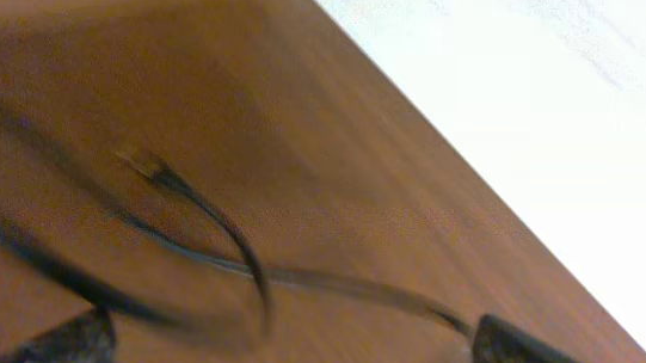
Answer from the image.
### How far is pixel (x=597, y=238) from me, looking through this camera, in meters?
around 0.319 meters

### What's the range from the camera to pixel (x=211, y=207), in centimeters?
around 25.4 centimeters

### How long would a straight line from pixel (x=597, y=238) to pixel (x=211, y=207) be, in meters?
around 0.303 meters

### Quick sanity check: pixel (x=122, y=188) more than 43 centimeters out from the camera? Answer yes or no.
no

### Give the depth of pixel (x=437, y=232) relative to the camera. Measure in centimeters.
around 31.4 centimeters

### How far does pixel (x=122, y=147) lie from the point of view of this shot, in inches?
around 10.0 inches

